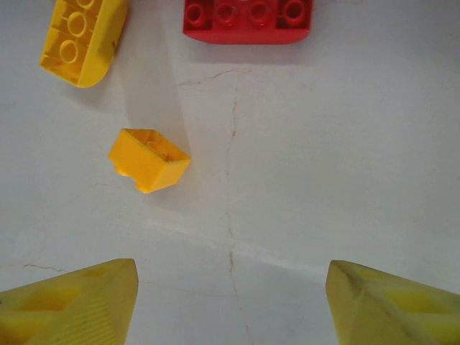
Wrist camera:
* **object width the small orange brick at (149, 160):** 42 millimetres
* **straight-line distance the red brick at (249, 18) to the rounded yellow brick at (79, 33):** 99 millimetres
